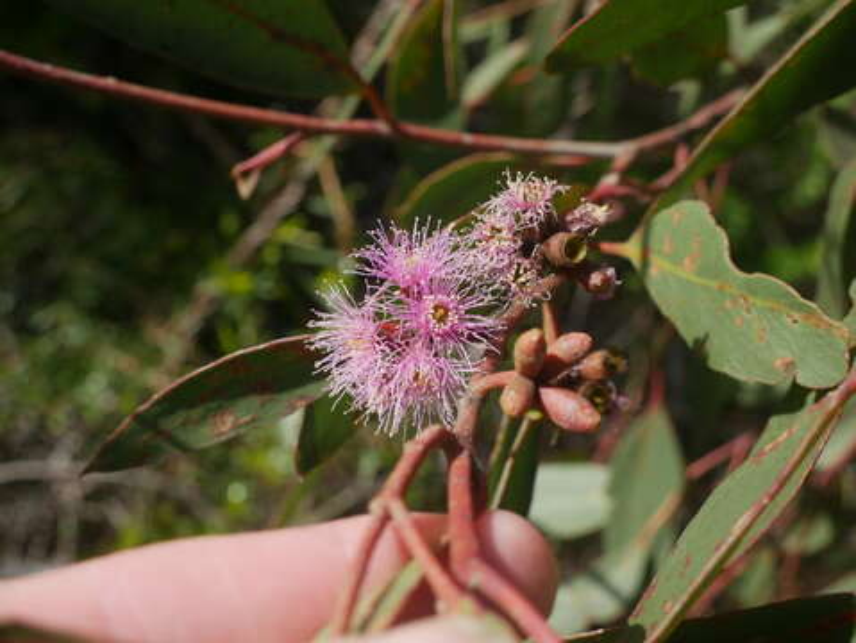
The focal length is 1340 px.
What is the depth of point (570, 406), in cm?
18.1
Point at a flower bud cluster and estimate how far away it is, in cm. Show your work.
Position in the image: (440, 306)
Opposite edges: (336, 395), (565, 188)
Span in the image = √((565 − 336)² + (395 − 188)²) = 309 px
Physical span ≈ 4.7 cm
Depth = focal length × physical span ÷ span in the image = 1340 × 4.7 ÷ 309 = 20.4 cm
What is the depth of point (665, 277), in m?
0.21
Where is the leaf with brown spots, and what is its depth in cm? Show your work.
Position in the image: (215, 404)
Opposite edges: (86, 467), (311, 361)
Span in the image = √((311 − 86)² + (467 − 361)²) = 249 px
Physical span ≈ 3.9 cm
Depth = focal length × physical span ÷ span in the image = 1340 × 3.9 ÷ 249 = 21.0 cm
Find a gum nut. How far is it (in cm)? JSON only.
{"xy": [569, 409], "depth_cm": 18.1}
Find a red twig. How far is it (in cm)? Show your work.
Position in the image: (383, 517)
Opposite edges: (333, 633), (431, 427)
Span in the image = √((431 − 333)² + (633 − 427)²) = 228 px
Physical span ≈ 2.8 cm
Depth = focal length × physical span ÷ span in the image = 1340 × 2.8 ÷ 228 = 16.5 cm
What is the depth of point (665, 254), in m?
0.21
